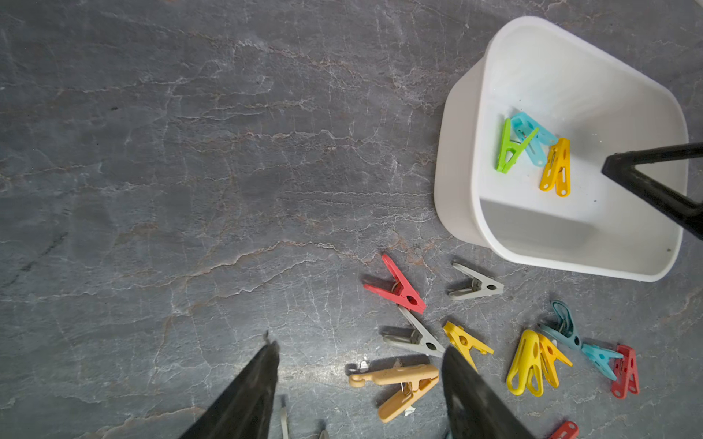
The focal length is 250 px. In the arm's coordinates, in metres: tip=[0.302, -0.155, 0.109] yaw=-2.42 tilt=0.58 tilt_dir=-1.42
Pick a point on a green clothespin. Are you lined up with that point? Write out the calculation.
Green clothespin: pixel (509, 145)
Spot straight below the gripper: (313, 289)
Offset right in the image ≈ 0.179 m
Offset up in the image ≈ 0.116 m
Image right, in the arm's axes = (cos(yaw), sin(yaw)) = (cos(-2.42), sin(-2.42)) = (-0.751, -0.661)
Image up, in the arm's axes = (-sin(yaw), cos(yaw)) = (0.661, -0.751)
Move = offset right × image right + offset up × image up = 0.179 × (-0.751, -0.661) + 0.116 × (0.661, -0.751) = (-0.058, -0.205) m
New position = tip + move = (0.302, -0.155) + (-0.058, -0.205) = (0.244, -0.360) m
Length of the move = √((-0.058)² + (-0.205)²) = 0.213 m
Lined up (within 0.02 m)? 0.213 ≥ 0.02, so no
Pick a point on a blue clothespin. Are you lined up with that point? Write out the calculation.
Blue clothespin: pixel (523, 122)
Spot straight below the gripper: (313, 289)
Offset right in the image ≈ 0.195 m
Offset up in the image ≈ 0.137 m
Image right, in the arm's axes = (cos(yaw), sin(yaw)) = (cos(-2.42), sin(-2.42)) = (-0.751, -0.661)
Image up, in the arm's axes = (-sin(yaw), cos(yaw)) = (0.661, -0.751)
Move = offset right × image right + offset up × image up = 0.195 × (-0.751, -0.661) + 0.137 × (0.661, -0.751) = (-0.056, -0.232) m
New position = tip + move = (0.302, -0.155) + (-0.056, -0.232) = (0.246, -0.387) m
Length of the move = √((-0.056)² + (-0.232)²) = 0.239 m
Lined up (within 0.02 m)? 0.239 ≥ 0.02, so no
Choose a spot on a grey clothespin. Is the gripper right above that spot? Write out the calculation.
Grey clothespin: pixel (421, 342)
Spot straight below the gripper: (313, 289)
Offset right in the image ≈ 0.087 m
Offset up in the image ≈ -0.045 m
Image right, in the arm's axes = (cos(yaw), sin(yaw)) = (cos(-2.42), sin(-2.42)) = (-0.751, -0.661)
Image up, in the arm's axes = (-sin(yaw), cos(yaw)) = (0.661, -0.751)
Move = offset right × image right + offset up × image up = 0.087 × (-0.751, -0.661) + (-0.045) × (0.661, -0.751) = (-0.095, -0.024) m
New position = tip + move = (0.302, -0.155) + (-0.095, -0.024) = (0.207, -0.179) m
Length of the move = √((-0.095)² + (-0.024)²) = 0.098 m
Lined up (within 0.02 m)? 0.098 ≥ 0.02, so no
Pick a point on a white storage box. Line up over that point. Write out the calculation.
White storage box: pixel (543, 74)
Spot straight below the gripper: (313, 289)
Offset right in the image ≈ 0.204 m
Offset up in the image ≈ 0.176 m
Image right, in the arm's axes = (cos(yaw), sin(yaw)) = (cos(-2.42), sin(-2.42)) = (-0.751, -0.661)
Image up, in the arm's axes = (-sin(yaw), cos(yaw)) = (0.661, -0.751)
Move = offset right × image right + offset up × image up = 0.204 × (-0.751, -0.661) + 0.176 × (0.661, -0.751) = (-0.037, -0.267) m
New position = tip + move = (0.302, -0.155) + (-0.037, -0.267) = (0.265, -0.422) m
Length of the move = √((-0.037)² + (-0.267)²) = 0.270 m
Lined up before the move (within 0.02 m)? 0.270 ≥ 0.02, so no
